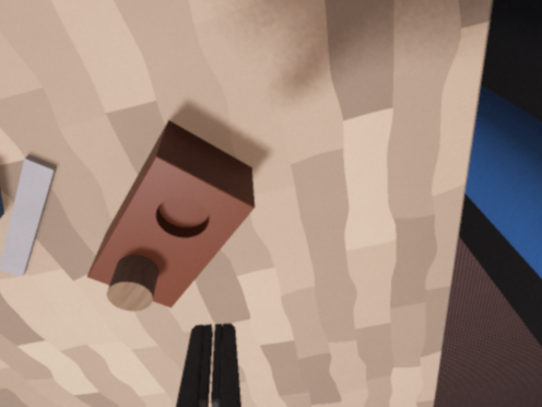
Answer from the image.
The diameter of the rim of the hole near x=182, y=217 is 2.7cm.
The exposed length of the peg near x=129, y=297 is 2.0cm.
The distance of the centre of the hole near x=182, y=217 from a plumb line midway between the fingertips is 2.6cm.
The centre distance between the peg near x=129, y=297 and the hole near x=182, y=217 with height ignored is 4.7cm.
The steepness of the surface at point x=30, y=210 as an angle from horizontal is 0°.
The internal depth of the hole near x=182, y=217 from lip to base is 0.9cm.
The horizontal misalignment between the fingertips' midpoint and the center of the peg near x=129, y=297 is 7.2cm.
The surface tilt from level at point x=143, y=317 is 0°.
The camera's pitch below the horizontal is 54°.
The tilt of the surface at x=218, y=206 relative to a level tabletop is 0°.
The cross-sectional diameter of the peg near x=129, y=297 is 2.3cm.
